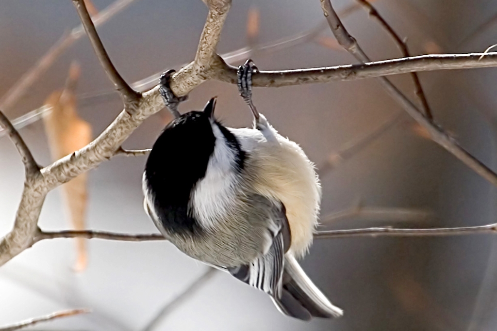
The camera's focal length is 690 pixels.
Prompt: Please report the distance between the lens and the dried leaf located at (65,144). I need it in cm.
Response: 21.6 centimetres.

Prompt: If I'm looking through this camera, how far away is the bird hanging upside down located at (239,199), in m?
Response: 0.196 metres.

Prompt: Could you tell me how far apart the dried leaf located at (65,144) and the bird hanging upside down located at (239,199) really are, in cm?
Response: 6.0 centimetres.

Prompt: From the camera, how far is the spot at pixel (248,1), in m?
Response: 0.310 metres.

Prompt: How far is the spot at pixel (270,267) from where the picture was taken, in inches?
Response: 8.3 inches.

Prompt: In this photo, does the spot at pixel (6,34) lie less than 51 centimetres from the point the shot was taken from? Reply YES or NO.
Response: YES.

